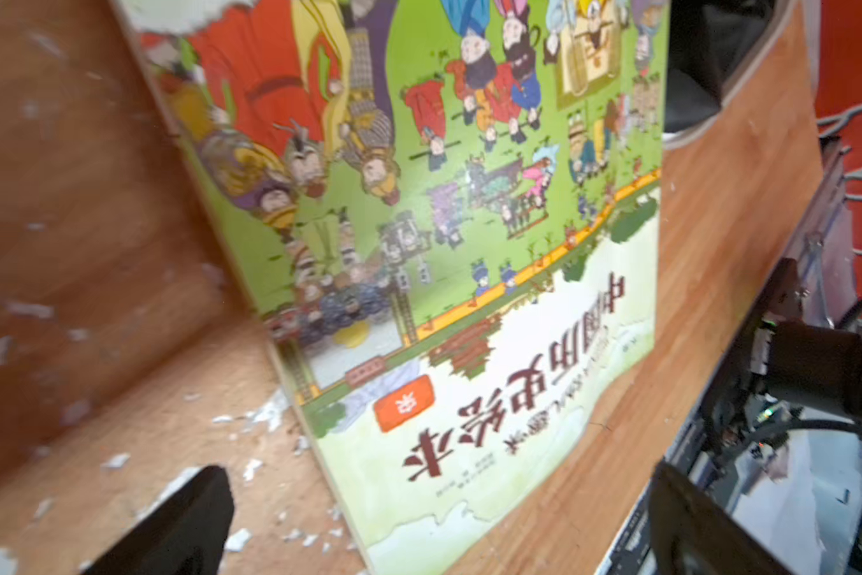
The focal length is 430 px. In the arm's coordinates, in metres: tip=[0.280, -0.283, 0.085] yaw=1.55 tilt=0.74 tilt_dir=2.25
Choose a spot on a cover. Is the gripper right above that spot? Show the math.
Cover: pixel (402, 41)
Where the gripper would land: (336, 411)
Error right in the image ~ 0.009 m
Error up in the image ~ 0.102 m
Image right, in the arm's axes = (cos(yaw), sin(yaw)) = (cos(1.55), sin(1.55)) = (0.021, 1.000)
Image up, in the arm's axes = (-sin(yaw), cos(yaw)) = (-1.000, 0.021)
Move = error right * image right + error up * image up = 0.009 * (0.021, 1.000) + 0.102 * (-1.000, 0.021) = (-0.102, 0.011) m
Goal = tip + move = (0.280, -0.283) + (-0.102, 0.011) = (0.178, -0.272) m
Distance to move = sqrt((-0.102)**2 + 0.011**2) = 0.103 m
Lined up (within 0.02 m)? 0.103 >= 0.02, so no
